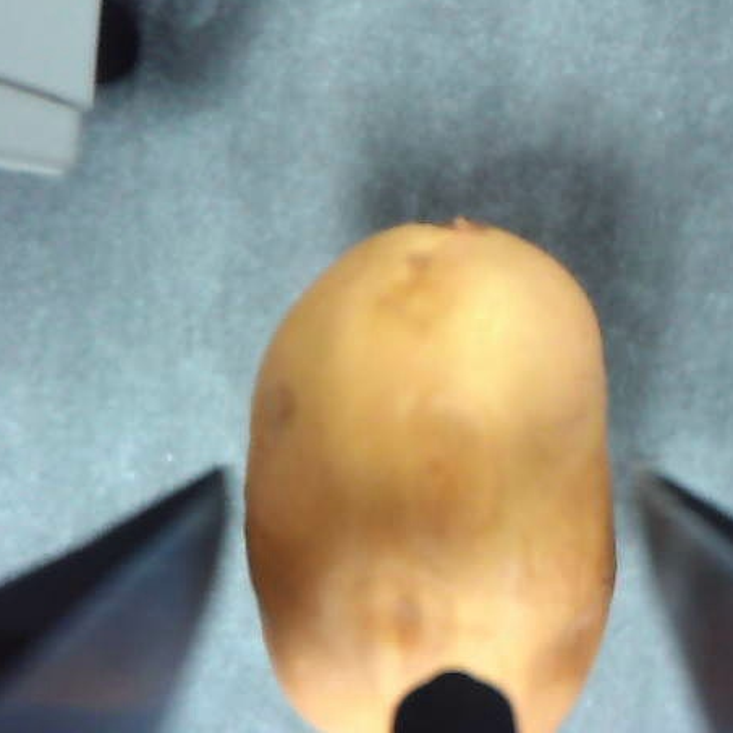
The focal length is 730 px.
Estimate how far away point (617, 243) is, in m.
0.150
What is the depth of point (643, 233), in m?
0.149
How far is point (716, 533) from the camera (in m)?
0.105
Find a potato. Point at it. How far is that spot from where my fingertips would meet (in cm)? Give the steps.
Where the fingertips would meet: at (444, 483), depth: about 13.4 cm
Potato: at (432, 473), depth: about 9.3 cm
Forward = object depth - fingertip depth = 9.3 - 13.4 = -4.1 cm
Right of the fingertips: about -0.1 cm
Down from the fingertips: about -0.9 cm
Distance = sqrt(forward^2 + right^2 + down^2) = sqrt((-4.1)^2 + (-0.1)^2 + (-0.9)^2) = 4.2 cm
